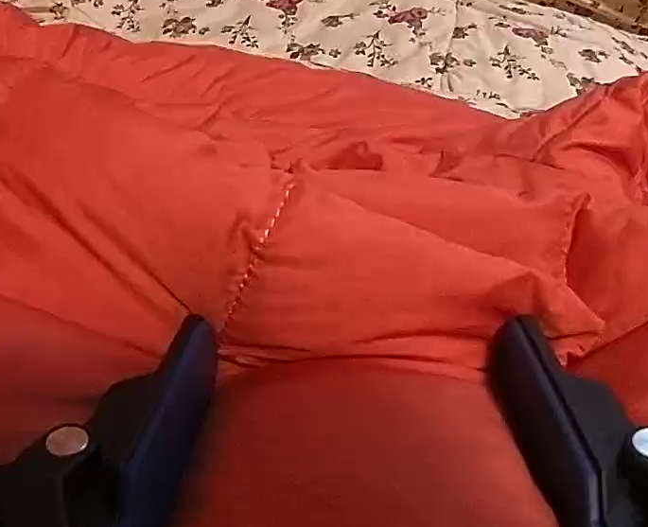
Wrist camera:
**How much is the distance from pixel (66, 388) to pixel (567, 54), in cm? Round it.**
I get 38 cm.

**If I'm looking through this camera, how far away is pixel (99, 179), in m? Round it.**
Looks like 0.13 m.

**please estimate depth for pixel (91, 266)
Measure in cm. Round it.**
I'd estimate 13 cm.

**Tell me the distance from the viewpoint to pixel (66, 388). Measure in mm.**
Maybe 113 mm.

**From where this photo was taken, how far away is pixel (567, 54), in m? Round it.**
0.36 m from the camera.

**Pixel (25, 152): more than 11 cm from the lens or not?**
yes

